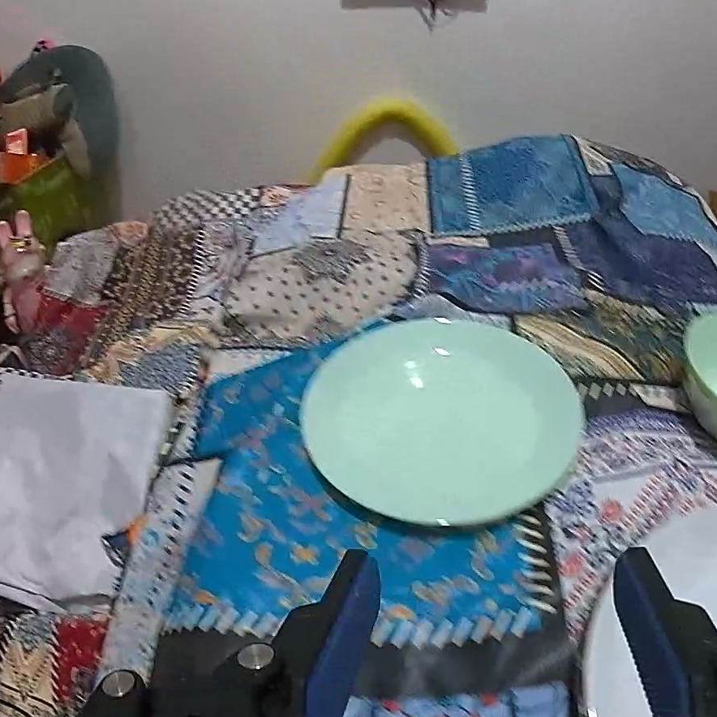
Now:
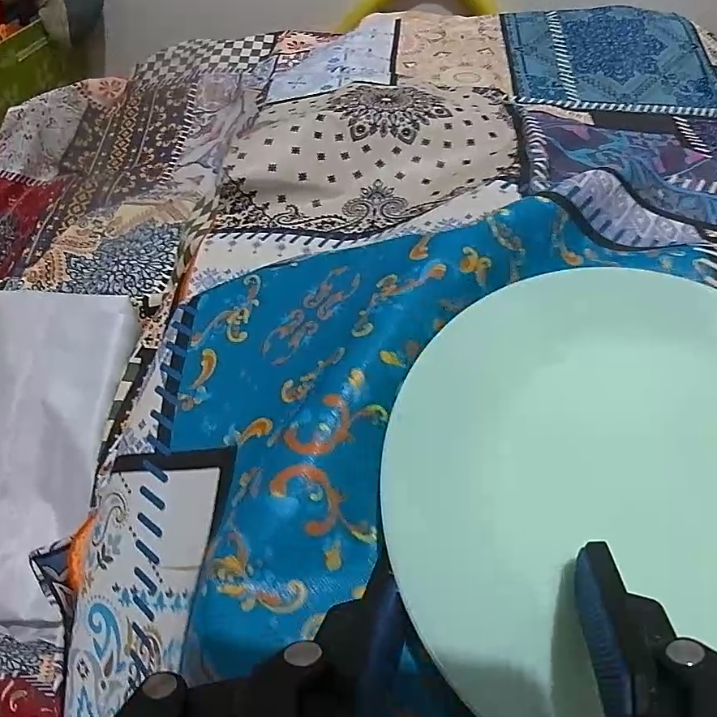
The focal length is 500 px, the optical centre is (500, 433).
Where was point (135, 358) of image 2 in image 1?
[173, 428]
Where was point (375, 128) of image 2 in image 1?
[321, 275]
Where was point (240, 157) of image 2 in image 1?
[235, 300]
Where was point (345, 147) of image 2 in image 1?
[302, 290]
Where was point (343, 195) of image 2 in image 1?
[303, 323]
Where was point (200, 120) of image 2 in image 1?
[208, 261]
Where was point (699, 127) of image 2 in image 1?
[573, 232]
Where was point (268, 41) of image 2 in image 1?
[254, 194]
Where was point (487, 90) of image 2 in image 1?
[408, 231]
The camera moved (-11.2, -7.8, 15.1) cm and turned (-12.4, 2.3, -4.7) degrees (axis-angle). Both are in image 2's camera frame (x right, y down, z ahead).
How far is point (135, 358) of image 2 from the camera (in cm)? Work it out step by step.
In image 1: (173, 428)
Lens distortion: too large to triangulate
Estimated depth ~ 27.2 cm
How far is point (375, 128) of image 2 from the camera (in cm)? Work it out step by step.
In image 1: (321, 275)
Lens distortion: too large to triangulate
Estimated depth ~ 31.8 cm
